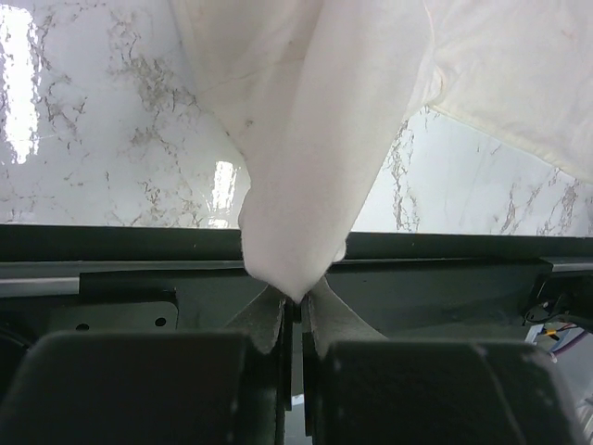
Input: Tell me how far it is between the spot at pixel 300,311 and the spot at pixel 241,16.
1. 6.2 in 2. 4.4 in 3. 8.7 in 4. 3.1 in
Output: 1.
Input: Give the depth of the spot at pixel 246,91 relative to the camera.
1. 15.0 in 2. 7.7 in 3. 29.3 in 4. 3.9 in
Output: 2.
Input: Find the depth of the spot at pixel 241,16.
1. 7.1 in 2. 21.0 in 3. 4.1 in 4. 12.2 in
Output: 1.
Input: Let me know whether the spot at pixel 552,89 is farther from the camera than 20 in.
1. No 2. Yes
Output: 1.
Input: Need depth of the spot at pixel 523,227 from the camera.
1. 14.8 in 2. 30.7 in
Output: 1.
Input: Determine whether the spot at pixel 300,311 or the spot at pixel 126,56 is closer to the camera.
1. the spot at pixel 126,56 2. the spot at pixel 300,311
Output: 2.
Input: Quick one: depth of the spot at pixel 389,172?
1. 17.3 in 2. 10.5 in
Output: 2.
